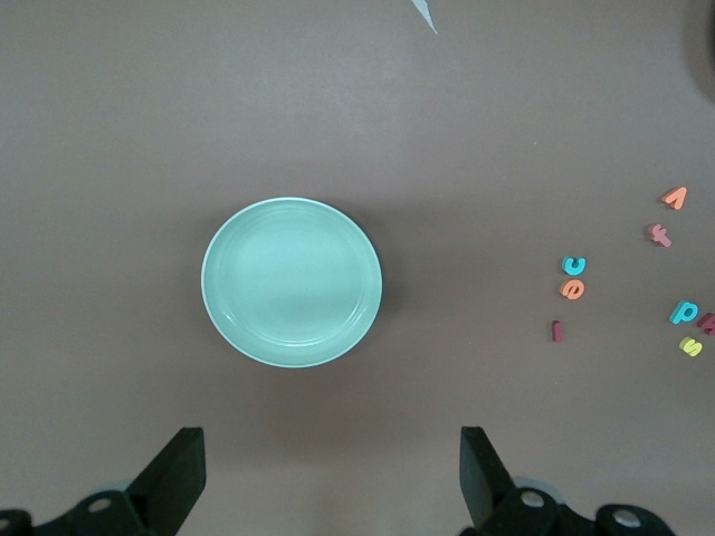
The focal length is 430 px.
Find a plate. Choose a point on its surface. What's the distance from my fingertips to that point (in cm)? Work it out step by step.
Where the fingertips would meet: at (333, 436), depth ≈ 16.4 cm
Plate: at (292, 276), depth ≈ 49.5 cm
Forward = object depth - fingertip depth = 49.5 - 16.4 = 33.1 cm
Right of the fingertips ≈ -6.8 cm
Down from the fingertips ≈ -5.8 cm
Distance = sqrt(forward^2 + right^2 + down^2) = sqrt(33.1^2 + (-6.8)^2 + (-5.8)^2) = 34.3 cm
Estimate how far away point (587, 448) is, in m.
0.59
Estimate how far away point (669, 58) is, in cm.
45.7
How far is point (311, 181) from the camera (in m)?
0.47
